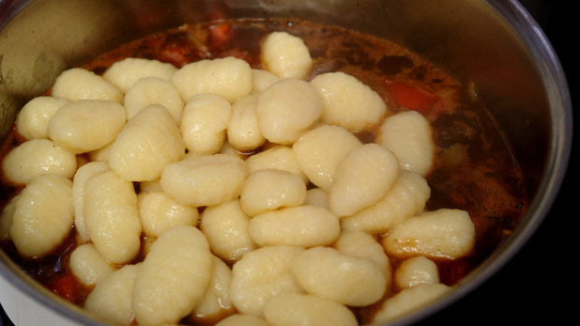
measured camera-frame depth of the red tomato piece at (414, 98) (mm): 260
